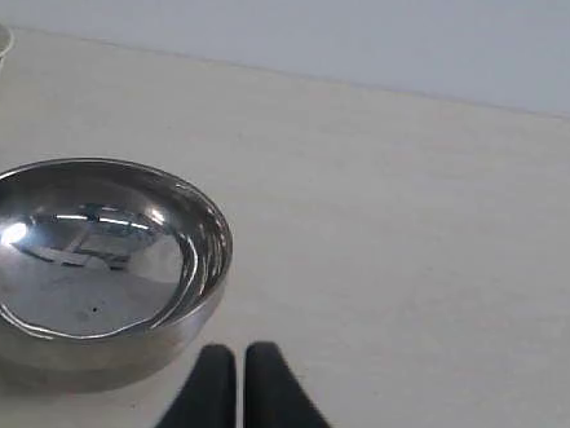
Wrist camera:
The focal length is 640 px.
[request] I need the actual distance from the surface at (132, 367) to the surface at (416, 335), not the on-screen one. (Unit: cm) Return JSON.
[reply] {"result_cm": 18.0}
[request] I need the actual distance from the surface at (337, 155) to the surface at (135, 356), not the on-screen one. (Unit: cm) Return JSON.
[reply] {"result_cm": 31.4}
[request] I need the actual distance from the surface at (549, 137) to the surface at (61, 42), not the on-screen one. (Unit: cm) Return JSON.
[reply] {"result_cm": 49.2}
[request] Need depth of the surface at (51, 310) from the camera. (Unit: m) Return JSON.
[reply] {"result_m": 0.327}
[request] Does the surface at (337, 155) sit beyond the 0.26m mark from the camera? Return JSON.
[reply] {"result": true}
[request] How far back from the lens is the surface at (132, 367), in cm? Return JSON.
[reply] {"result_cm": 27.4}
